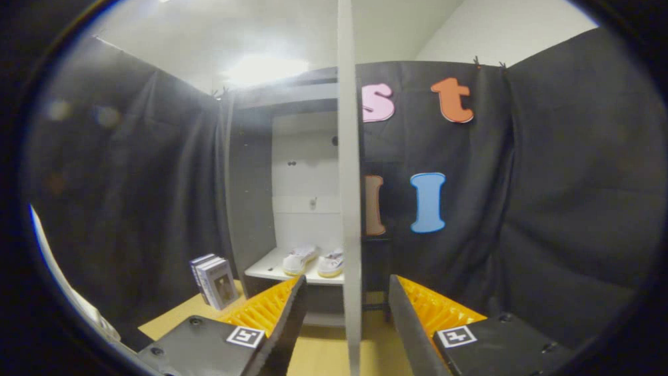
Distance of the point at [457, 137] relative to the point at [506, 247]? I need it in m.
0.575
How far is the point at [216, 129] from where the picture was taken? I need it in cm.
115.1
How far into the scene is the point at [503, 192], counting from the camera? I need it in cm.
68.8
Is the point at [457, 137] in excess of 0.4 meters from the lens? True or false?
true
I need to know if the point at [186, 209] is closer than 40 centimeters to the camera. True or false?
false
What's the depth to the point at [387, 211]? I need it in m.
0.889
